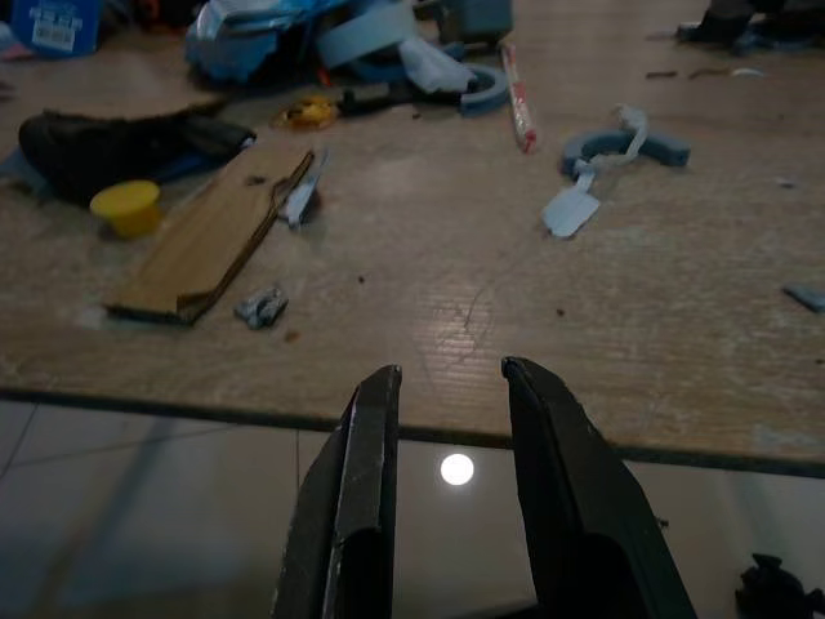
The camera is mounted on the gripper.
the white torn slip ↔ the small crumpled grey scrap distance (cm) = 14.2
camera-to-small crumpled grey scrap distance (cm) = 20.0
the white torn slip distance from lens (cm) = 24.0
